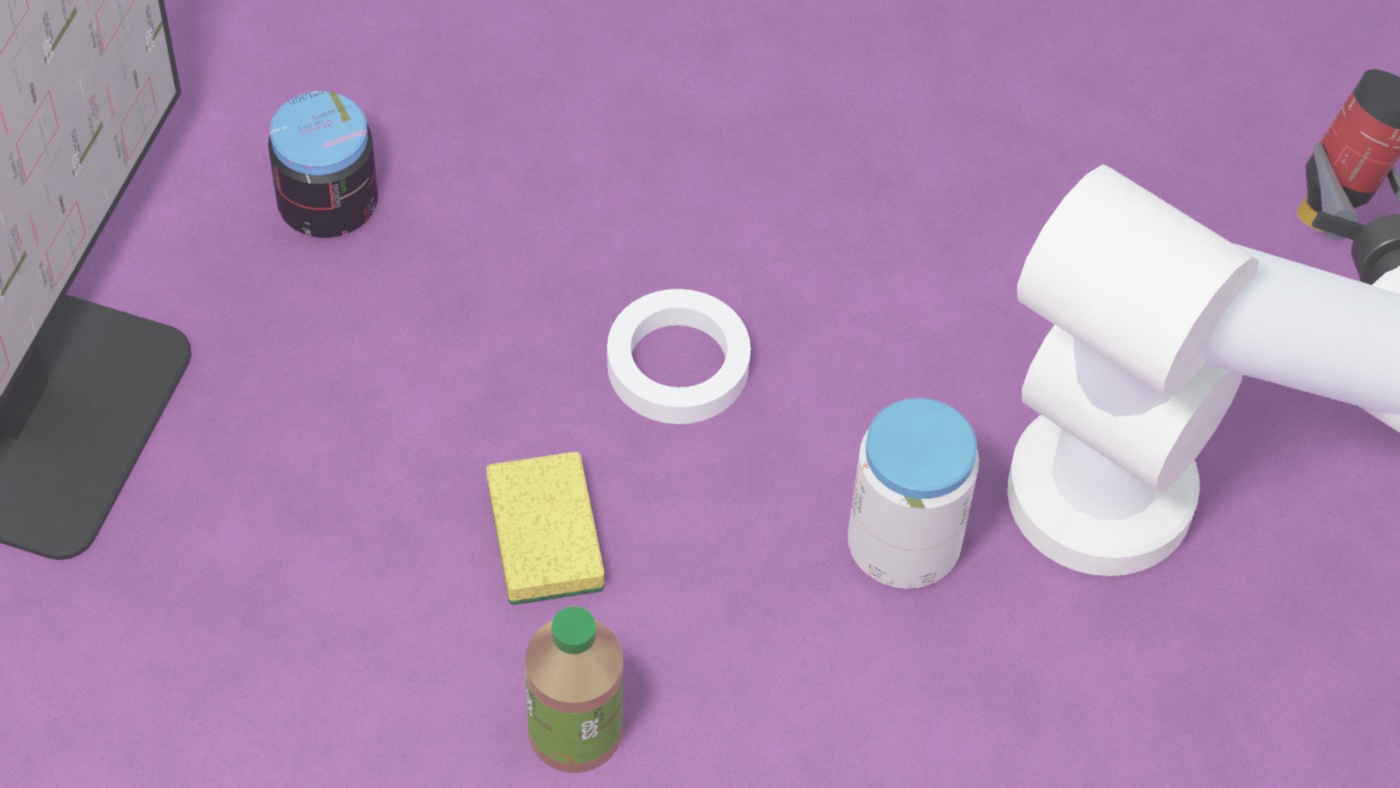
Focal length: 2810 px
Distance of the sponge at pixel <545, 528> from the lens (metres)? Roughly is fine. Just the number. 2.1
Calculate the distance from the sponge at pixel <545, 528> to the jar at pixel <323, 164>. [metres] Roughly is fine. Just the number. 0.3
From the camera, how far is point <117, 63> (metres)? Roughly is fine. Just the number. 2.1
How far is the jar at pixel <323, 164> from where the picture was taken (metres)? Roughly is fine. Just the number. 2.2
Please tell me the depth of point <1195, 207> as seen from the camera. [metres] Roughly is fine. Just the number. 2.3
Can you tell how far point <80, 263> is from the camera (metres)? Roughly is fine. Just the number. 2.1
